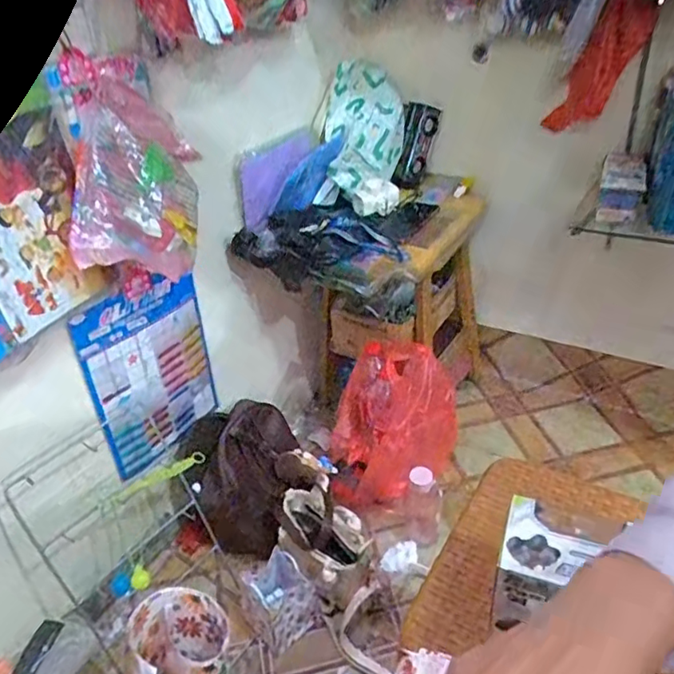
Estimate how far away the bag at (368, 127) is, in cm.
114.1
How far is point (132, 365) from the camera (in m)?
0.992
